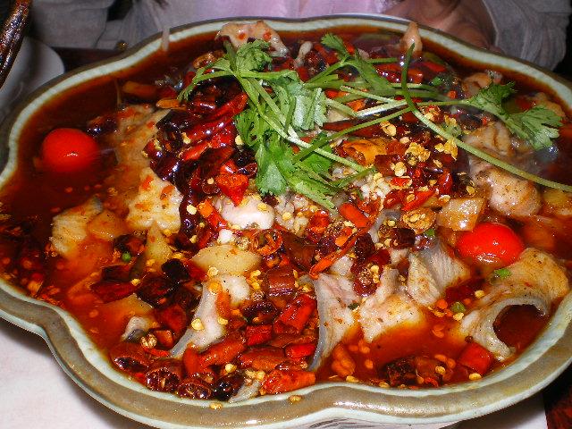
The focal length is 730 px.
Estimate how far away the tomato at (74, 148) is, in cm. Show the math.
Opposite edges: (41, 150), (99, 150)
Physical size ≈ 3.0 cm
Size in the image = 99 - 41 = 58 px
Depth = focal length · physical size / size in the image = 730 · 3.0 / 58 = 37.8 cm
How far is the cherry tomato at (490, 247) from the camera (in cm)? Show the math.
Opposite edges: (458, 238), (524, 249)
Physical size ≈ 2.9 cm
Size in the image = √((524 - 458)² + (249 - 238)²) = 67 px
Depth = focal length · physical size / size in the image = 730 · 2.9 / 67 = 31.6 cm
